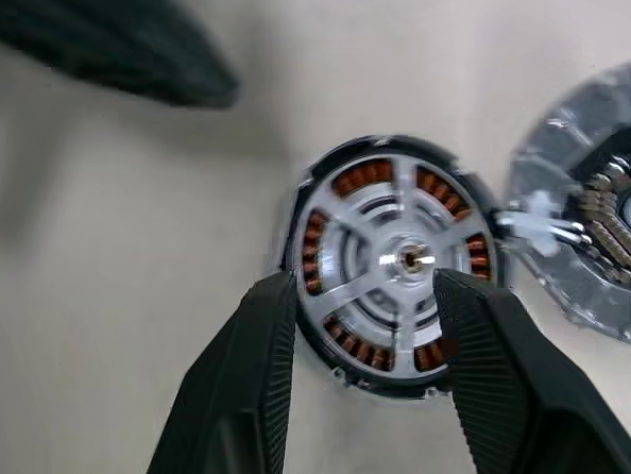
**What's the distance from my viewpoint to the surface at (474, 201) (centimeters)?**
Around 15.2 cm.

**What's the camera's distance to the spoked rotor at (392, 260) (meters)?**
Around 0.140 m.

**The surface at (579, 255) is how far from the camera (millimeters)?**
Around 147 mm.

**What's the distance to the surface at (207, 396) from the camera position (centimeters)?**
Around 6.2 cm.

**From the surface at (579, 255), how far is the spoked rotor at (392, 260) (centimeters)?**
Around 6.9 cm.

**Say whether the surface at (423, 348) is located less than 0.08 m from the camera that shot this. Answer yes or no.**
No.

